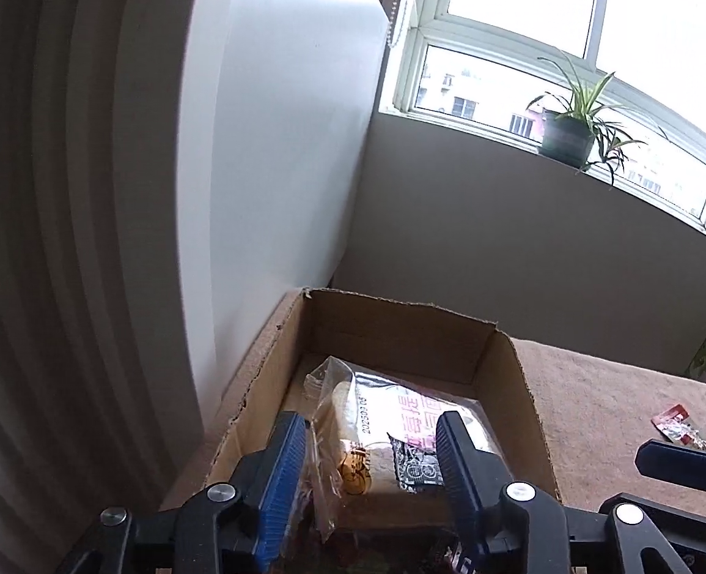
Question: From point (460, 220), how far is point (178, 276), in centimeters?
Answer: About 70.9 cm.

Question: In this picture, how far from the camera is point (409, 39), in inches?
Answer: Close to 47.5 in.

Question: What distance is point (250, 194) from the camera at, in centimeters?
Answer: Depth: 25.5 cm.

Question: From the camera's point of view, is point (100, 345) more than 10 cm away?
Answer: Yes

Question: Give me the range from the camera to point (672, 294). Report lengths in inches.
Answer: Maybe 29.3 in.

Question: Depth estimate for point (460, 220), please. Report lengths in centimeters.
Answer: The camera is 78.8 cm from point (460, 220).

